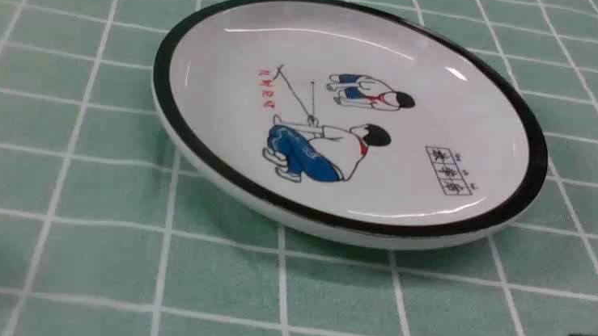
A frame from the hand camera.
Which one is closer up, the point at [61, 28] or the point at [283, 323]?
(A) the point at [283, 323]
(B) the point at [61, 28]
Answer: (A) the point at [283, 323]
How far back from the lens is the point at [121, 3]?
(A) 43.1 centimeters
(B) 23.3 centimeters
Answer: (A) 43.1 centimeters
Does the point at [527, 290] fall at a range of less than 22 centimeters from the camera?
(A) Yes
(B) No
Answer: (B) No
